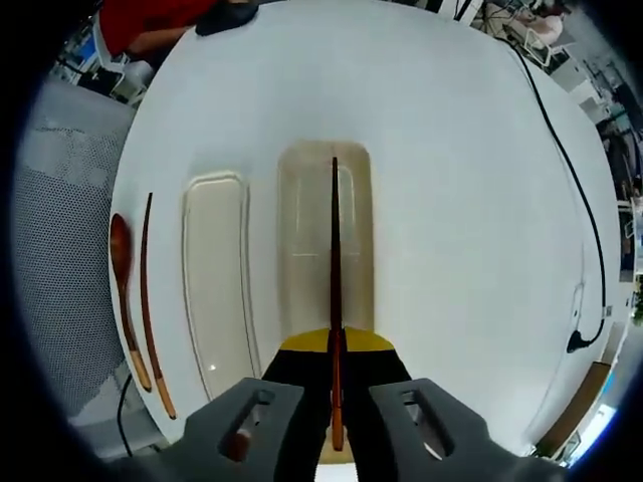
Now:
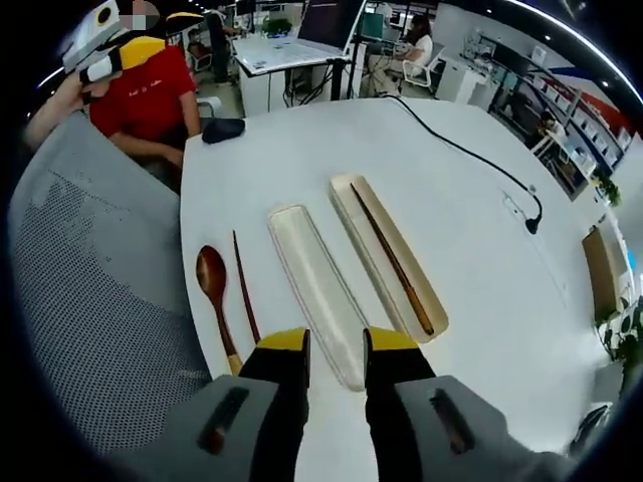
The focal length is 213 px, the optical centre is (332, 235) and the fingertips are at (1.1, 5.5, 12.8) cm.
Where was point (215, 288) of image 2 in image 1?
[120, 267]
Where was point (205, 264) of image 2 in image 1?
[113, 237]
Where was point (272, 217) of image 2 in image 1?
[195, 186]
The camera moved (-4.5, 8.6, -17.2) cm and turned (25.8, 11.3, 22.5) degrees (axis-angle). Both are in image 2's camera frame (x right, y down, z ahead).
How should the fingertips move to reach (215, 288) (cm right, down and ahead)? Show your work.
In image 1: (120, 267)
Lens distortion: too large to triangulate
Depth ≈ 21.3 cm
Right of the camera ≈ -13.4 cm
Down from the camera ≈ 6.1 cm
From the fingertips = (right, down, depth) − fingertips = (-13.4, 6.1, 21.3) − (1.1, 5.5, 12.8) = (-14.5, 0.6, 8.5) cm
Between the fingers? no
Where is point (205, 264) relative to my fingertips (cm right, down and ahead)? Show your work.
In image 1: (113, 237)
Lens distortion: too large to triangulate
Depth ≈ 22.0 cm
Right of the camera ≈ -15.1 cm
Down from the camera ≈ 3.5 cm
From the fingertips = (right, down, depth) − fingertips = (-15.1, 3.5, 22.0) − (1.1, 5.5, 12.8) = (-16.2, -2.0, 9.2) cm
Between the fingers? no
